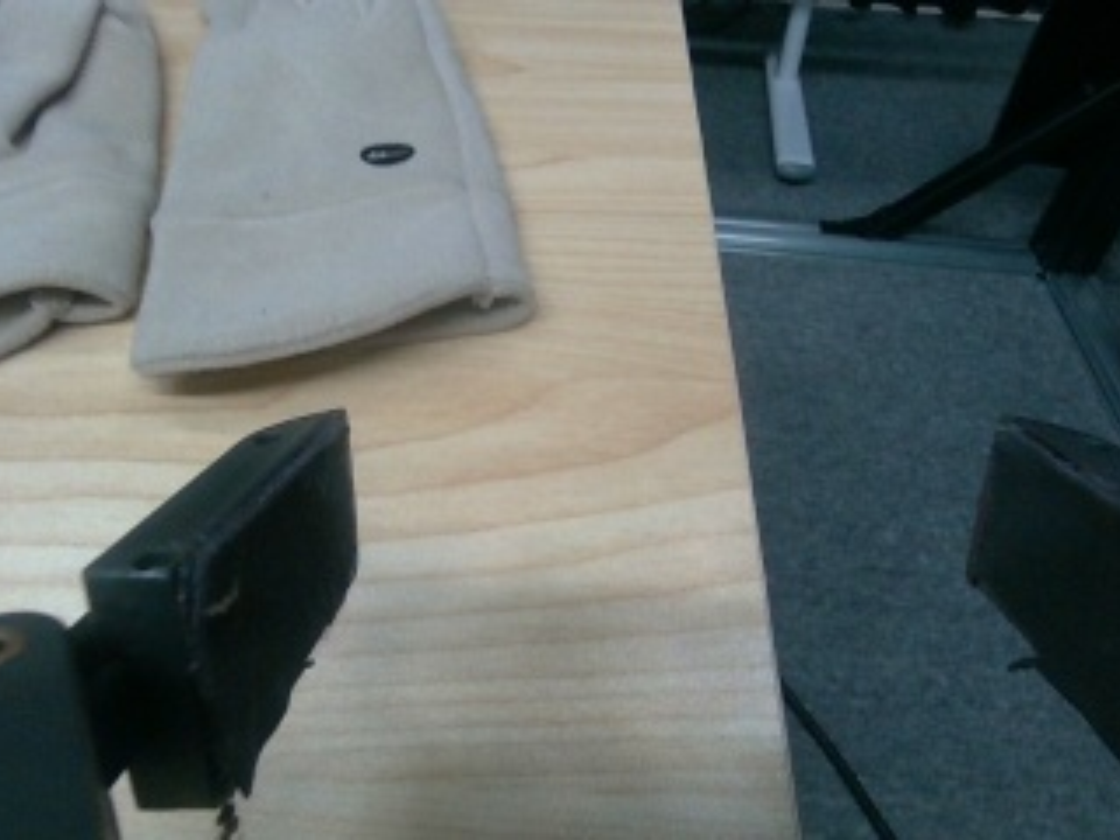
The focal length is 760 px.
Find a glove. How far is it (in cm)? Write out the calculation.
Pixel: (334, 229)
Endpoints: (166, 187), (502, 187)
Apparent size = 502 - 166 = 336 px
True size ≈ 9.0 cm
Distance from the camera = focal length · true size / apparent size = 760 · 9.0 / 336 = 20.4 cm
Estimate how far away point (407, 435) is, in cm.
15.6
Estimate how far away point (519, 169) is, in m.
0.227
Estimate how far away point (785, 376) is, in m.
1.001
